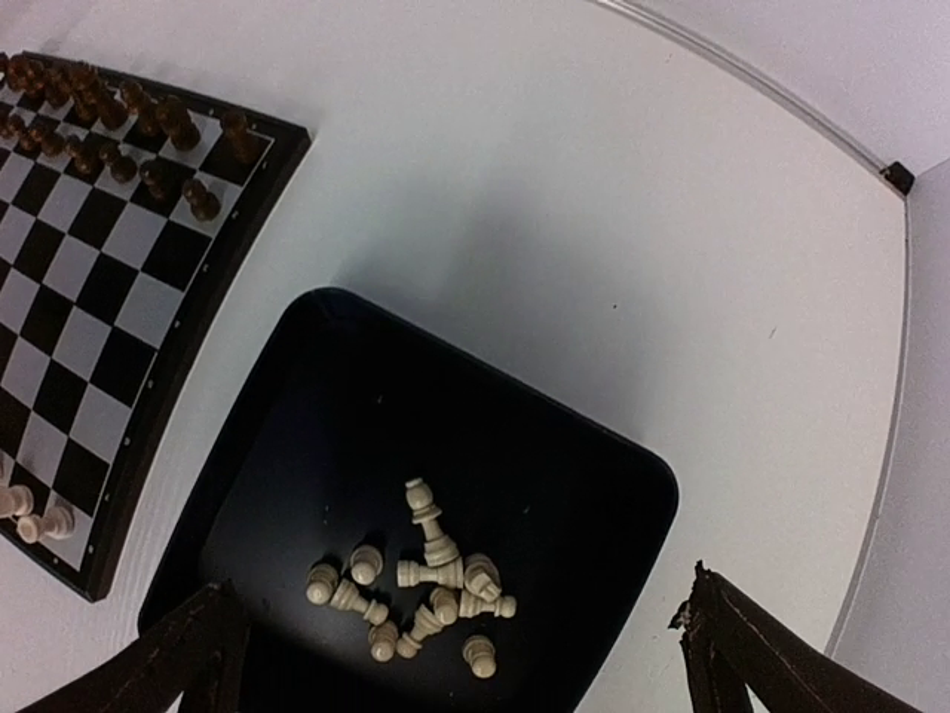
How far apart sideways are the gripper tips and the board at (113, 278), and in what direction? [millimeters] 185 mm to the left.
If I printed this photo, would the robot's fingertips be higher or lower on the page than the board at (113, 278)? In the photo, the robot's fingertips appear lower than the board at (113, 278).
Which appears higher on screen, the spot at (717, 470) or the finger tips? The spot at (717, 470) is higher in the photo.
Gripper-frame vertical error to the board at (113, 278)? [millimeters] Move 25 mm up.
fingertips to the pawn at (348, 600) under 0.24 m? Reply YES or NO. YES
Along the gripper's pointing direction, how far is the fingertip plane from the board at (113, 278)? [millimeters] I'd say 163 mm.
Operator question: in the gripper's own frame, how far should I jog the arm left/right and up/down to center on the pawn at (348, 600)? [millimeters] Shift 53 mm to the left and 110 mm down.
